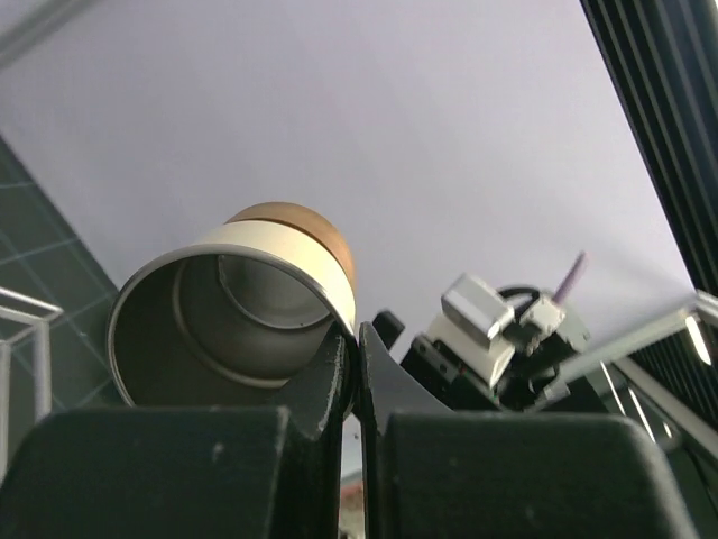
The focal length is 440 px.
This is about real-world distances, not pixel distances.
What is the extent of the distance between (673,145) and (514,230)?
7.945 ft

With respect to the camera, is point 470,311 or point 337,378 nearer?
point 337,378

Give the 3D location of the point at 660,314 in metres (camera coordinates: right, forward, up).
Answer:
(0.609, 0.884, -0.087)

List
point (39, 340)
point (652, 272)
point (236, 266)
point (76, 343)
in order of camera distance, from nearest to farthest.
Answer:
1. point (236, 266)
2. point (39, 340)
3. point (76, 343)
4. point (652, 272)

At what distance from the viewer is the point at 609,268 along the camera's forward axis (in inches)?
33.60

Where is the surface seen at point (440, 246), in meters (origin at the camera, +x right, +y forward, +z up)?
(0.152, 0.835, 0.048)

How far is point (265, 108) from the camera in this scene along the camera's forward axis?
0.756m

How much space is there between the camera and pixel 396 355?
0.899 meters

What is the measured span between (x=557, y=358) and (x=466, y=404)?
0.090 m

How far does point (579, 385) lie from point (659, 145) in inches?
89.94

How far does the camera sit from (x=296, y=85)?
2.447ft

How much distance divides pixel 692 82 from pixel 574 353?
264.0 cm

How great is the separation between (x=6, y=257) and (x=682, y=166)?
3.216m

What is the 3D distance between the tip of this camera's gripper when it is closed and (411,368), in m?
0.192

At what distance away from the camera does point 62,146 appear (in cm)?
77.2

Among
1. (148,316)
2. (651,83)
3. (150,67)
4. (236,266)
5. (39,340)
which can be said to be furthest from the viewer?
(651,83)

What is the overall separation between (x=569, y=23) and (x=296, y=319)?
2.546 feet

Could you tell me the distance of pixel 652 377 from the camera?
14.555ft

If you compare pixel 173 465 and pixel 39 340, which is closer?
pixel 173 465

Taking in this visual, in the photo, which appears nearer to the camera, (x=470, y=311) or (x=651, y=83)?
(x=470, y=311)

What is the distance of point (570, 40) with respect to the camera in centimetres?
72.7

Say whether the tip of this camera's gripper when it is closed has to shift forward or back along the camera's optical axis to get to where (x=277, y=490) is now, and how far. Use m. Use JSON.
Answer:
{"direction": "back", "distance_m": 0.115}

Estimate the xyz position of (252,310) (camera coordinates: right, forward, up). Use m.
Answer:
(-0.047, 0.192, -0.017)

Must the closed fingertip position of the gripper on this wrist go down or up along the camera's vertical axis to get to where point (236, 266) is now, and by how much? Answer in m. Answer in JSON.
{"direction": "up", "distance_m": 0.020}

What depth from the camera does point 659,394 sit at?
435.9 centimetres

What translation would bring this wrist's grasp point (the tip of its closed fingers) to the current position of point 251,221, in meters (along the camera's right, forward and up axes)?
(-0.036, 0.009, 0.036)

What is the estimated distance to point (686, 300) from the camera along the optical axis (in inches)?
34.42
